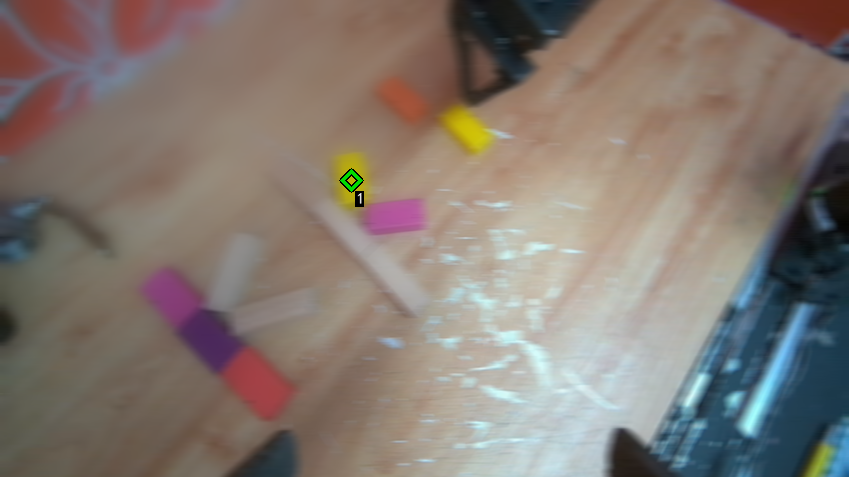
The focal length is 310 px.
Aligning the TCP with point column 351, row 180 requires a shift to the left.
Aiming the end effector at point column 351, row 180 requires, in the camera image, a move up.
